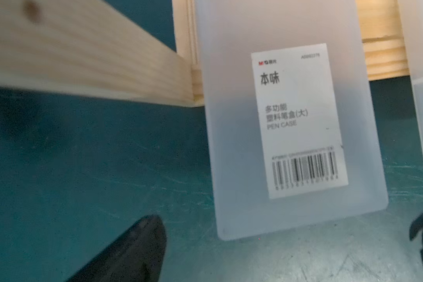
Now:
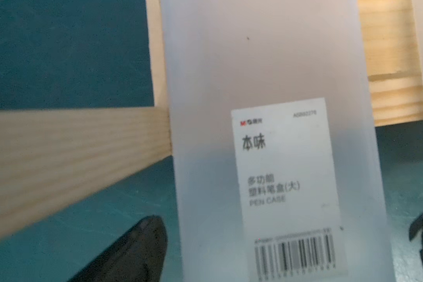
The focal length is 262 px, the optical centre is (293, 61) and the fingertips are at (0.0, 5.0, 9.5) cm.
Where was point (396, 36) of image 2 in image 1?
[381, 7]
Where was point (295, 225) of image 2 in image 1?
[305, 144]
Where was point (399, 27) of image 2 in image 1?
[383, 0]
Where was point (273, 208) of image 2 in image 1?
[286, 130]
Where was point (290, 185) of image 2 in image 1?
[299, 112]
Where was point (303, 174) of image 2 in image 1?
[310, 103]
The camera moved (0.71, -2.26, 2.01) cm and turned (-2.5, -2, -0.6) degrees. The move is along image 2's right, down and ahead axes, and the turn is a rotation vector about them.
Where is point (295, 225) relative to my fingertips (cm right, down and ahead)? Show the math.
Same point in image 1: (305, 144)
Lens distortion: small
Without the rotation = (305, 144) rotated by (2.5, 2, 0.6) degrees = (313, 132)
Parallax in y = 132 - 225 = -93 px
Pixels from centre = 132 - 61 = 71 px
Depth = (focal length * move down - pixels from centre * move ahead) / parallax = (262 * (-2.26) - 71 * 2.01) / (-93) = (-592.12 - 142.71) / (-93) = -734.83 / (-93) = 7.9 cm
Right of the camera ~ 0.1 cm
Down from the camera ~ 4.6 cm
From the fingertips = (right, down, depth) - fingertips = (0.1, 4.6, 7.9) - (0.0, 5.0, 9.5) = (0.1, -0.4, -1.6) cm
Between the fingers? maybe
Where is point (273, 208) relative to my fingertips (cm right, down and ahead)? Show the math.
Same point in image 1: (286, 130)
Lens distortion: small
Without the rotation = (286, 130) rotated by (2.5, 2, 0.6) degrees = (295, 118)
Parallax in y = 118 - 208 = -90 px
Pixels from centre = 118 - 61 = 57 px
Depth = (focal length * move down - pixels from centre * move ahead) / parallax = (262 * (-2.26) - 57 * 2.01) / (-90) = (-592.12 - 114.57) / (-90) = -706.69 / (-90) = 7.9 cm
Right of the camera ~ -0.6 cm
Down from the camera ~ 4.1 cm
From the fingertips = (right, down, depth) - fingertips = (-0.6, 4.1, 7.9) - (0.0, 5.0, 9.5) = (-0.6, -0.9, -1.6) cm
Between the fingers? maybe
